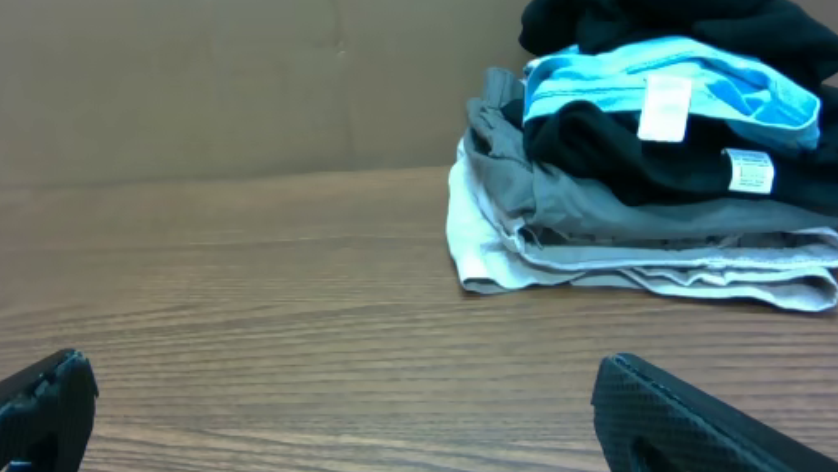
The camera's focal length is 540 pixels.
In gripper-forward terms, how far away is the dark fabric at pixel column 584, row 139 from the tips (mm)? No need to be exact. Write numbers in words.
two hundred eighty-one millimetres

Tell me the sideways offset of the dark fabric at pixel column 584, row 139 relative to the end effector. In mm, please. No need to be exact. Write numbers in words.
right by one hundred sixty-seven millimetres

